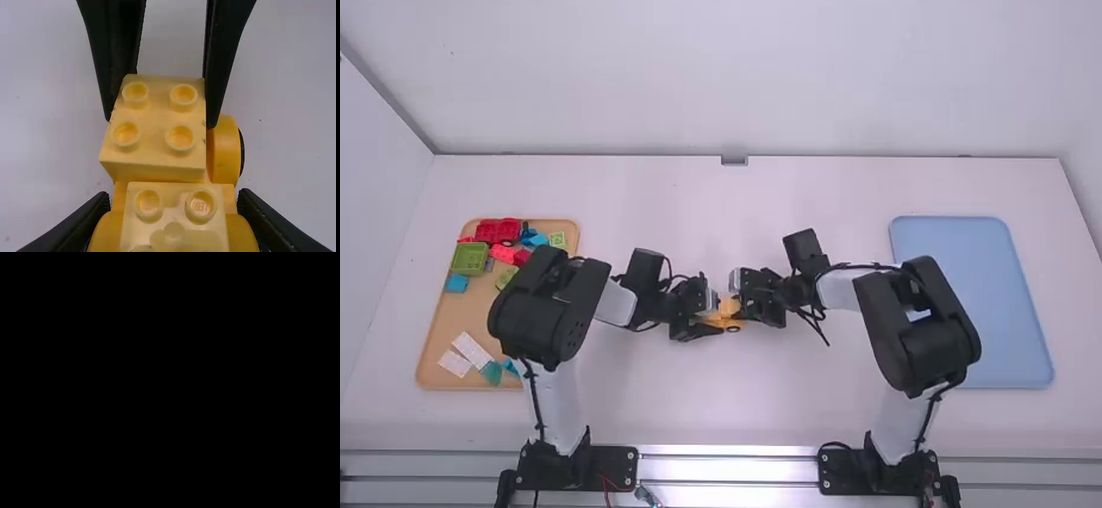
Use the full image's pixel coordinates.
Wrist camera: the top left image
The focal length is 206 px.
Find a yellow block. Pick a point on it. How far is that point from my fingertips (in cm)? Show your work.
Where the fingertips would meet: at (173, 202), depth ≈ 9.5 cm
Yellow block: at (176, 210), depth ≈ 6.4 cm
Forward = object depth − fingertip depth = 6.4 − 9.5 = -3.1 cm
Right of the fingertips ≈ 0.1 cm
Down from the fingertips ≈ -0.8 cm
Straight-line distance = √(forward² + right² + down²) = √((-3.1)² + 0.1² + (-0.8)²) = 3.2 cm
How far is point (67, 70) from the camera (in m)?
0.156
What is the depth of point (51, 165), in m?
0.115
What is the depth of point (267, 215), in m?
0.067
